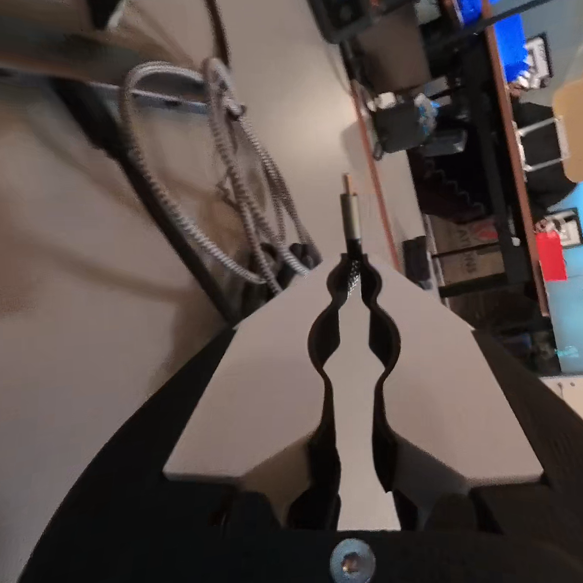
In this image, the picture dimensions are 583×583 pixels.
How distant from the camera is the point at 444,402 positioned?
0.073 metres

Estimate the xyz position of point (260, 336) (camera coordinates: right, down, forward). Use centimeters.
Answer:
(-0.6, 1.1, 9.8)

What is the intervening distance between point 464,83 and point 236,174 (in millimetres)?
1619

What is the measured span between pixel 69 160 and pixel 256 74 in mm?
149

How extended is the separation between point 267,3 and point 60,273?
249mm

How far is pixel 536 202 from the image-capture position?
180.7 centimetres

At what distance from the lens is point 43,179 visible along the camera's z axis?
0.454 ft

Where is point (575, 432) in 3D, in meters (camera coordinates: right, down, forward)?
(0.052, 0.026, 0.063)

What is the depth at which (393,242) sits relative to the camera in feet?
1.394

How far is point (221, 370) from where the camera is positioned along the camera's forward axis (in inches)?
3.50

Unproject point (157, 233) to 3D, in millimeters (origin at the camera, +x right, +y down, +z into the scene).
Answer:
(-51, -23, 170)

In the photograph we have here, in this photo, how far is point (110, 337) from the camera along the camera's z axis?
14.6 cm

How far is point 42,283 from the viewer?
0.132 metres

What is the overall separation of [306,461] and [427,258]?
402 millimetres

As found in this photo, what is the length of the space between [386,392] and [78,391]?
102 mm

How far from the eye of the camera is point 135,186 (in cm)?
15.2

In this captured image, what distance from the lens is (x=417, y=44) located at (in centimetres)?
45.1
